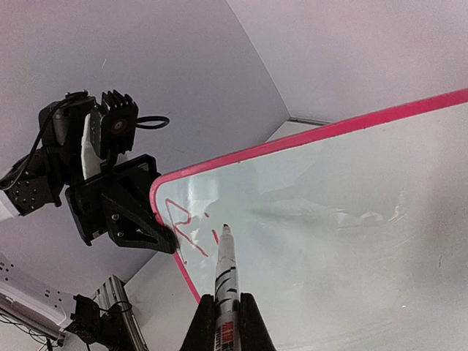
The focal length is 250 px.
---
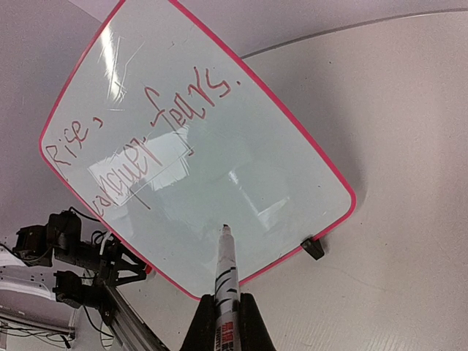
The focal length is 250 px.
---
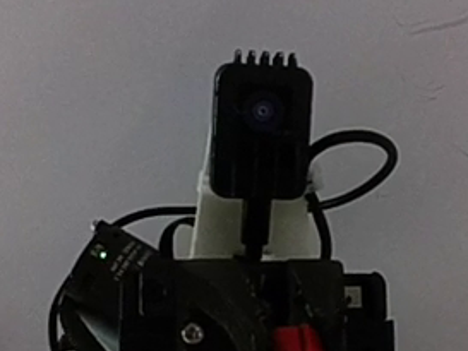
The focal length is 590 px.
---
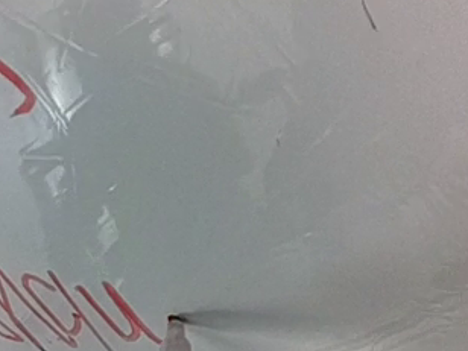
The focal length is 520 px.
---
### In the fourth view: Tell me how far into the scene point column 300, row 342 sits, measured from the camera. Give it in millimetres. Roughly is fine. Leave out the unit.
129

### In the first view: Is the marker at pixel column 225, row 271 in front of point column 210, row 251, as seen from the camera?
Yes.

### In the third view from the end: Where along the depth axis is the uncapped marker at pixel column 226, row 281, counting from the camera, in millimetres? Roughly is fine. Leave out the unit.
97

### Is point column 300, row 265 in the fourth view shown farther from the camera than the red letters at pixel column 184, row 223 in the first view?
No.

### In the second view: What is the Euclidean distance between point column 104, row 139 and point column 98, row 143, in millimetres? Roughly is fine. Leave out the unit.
11

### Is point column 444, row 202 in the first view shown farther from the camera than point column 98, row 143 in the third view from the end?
No.

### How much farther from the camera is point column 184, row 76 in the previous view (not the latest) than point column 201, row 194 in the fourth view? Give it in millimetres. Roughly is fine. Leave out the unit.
490

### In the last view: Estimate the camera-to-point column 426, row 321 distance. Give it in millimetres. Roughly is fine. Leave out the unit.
112

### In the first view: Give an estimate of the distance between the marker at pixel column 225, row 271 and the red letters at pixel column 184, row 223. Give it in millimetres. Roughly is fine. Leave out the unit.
87

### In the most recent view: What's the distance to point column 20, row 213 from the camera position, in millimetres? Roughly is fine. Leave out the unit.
133

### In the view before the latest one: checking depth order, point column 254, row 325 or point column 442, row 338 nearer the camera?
point column 254, row 325

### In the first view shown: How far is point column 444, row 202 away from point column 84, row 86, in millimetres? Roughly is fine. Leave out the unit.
638

